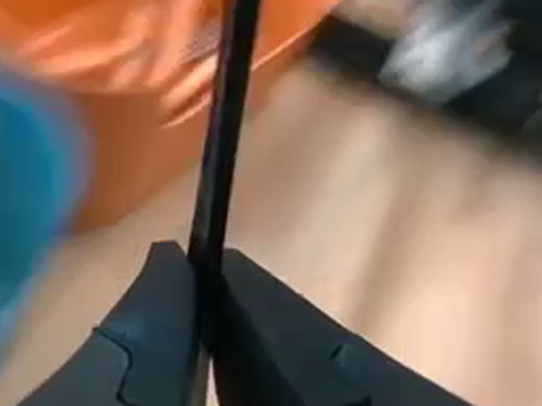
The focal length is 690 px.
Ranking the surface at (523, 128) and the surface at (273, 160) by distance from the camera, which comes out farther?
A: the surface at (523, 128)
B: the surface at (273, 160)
A
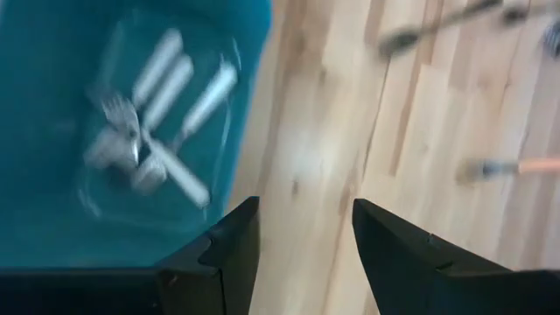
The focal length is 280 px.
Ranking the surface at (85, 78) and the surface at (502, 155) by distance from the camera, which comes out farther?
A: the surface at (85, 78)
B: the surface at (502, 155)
B
